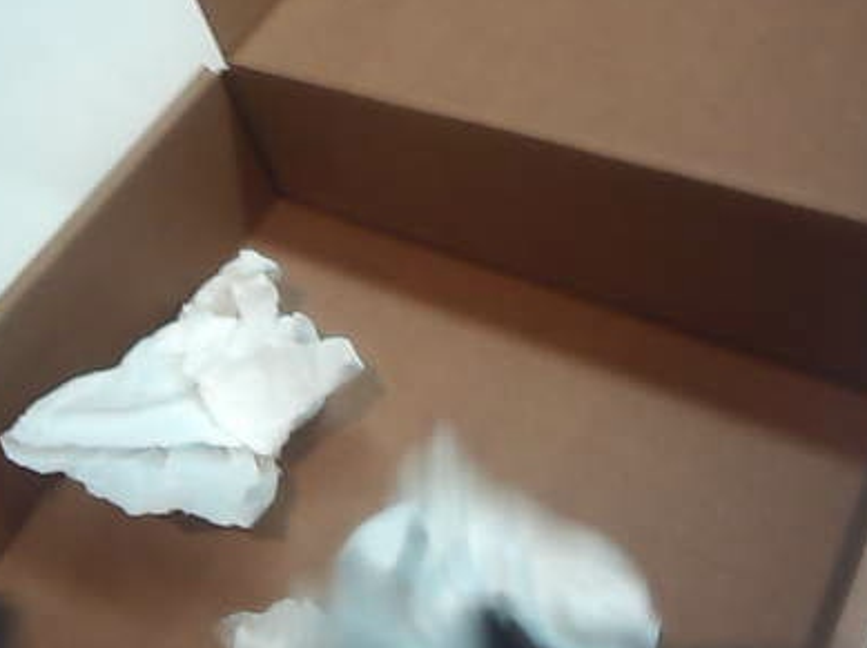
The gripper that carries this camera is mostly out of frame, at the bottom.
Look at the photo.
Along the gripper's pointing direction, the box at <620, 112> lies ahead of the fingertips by 6.4 in.
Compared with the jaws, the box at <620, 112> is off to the right.
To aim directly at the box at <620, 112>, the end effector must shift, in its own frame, down.
